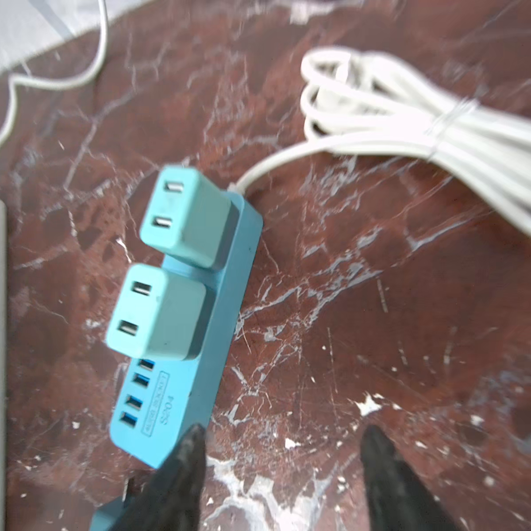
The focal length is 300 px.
remaining stroke from the gripper tips to the blue power strip located at [217, 333]: 88 mm
the blue power strip located at [217, 333] lateral position vs fingertips: 41 mm to the left
